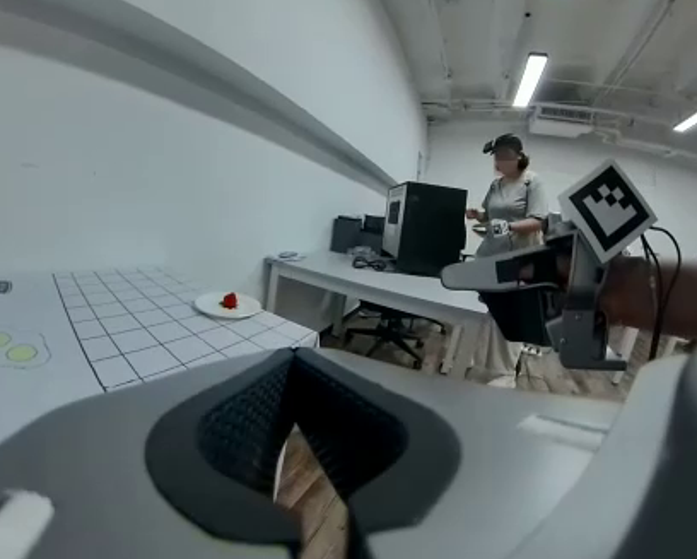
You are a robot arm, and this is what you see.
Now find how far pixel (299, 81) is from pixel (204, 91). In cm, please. Around 43.9 centimetres, point to point.
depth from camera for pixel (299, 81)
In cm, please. I'd estimate 89.6 centimetres.
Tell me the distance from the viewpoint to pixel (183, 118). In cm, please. Roughly 63.1 centimetres.
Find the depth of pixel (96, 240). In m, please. Looks like 0.510 metres.
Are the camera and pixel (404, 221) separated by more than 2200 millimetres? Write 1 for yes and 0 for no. 0
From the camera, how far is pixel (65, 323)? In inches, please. The camera is 11.4 inches from pixel (65, 323).
